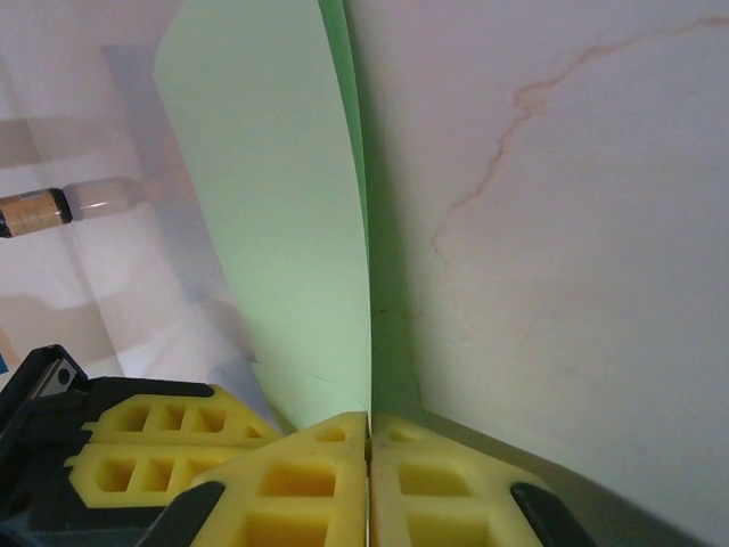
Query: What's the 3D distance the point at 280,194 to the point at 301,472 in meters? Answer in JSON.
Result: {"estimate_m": 0.069}
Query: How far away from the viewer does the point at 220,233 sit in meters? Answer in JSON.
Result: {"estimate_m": 0.158}
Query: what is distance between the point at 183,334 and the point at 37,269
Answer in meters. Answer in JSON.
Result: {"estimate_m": 0.505}
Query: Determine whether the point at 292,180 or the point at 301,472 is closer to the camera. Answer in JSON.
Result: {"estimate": "point at 301,472"}
